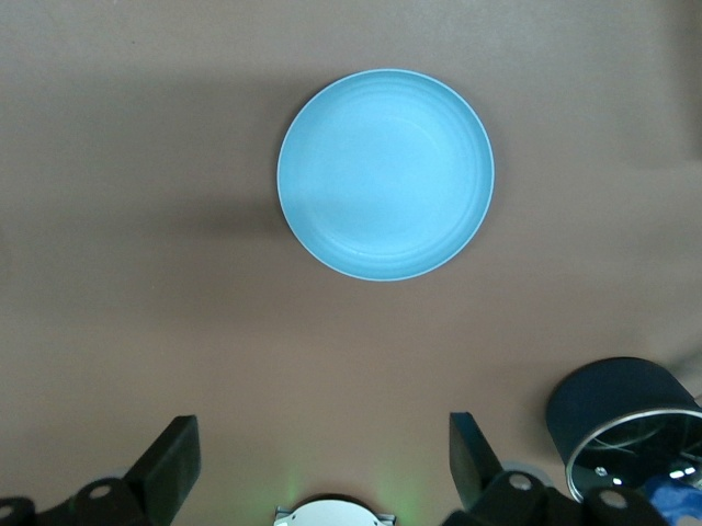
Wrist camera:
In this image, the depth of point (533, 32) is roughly 34.9 cm.
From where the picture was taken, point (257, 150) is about 40.4 cm away.
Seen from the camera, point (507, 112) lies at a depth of 37.8 cm.
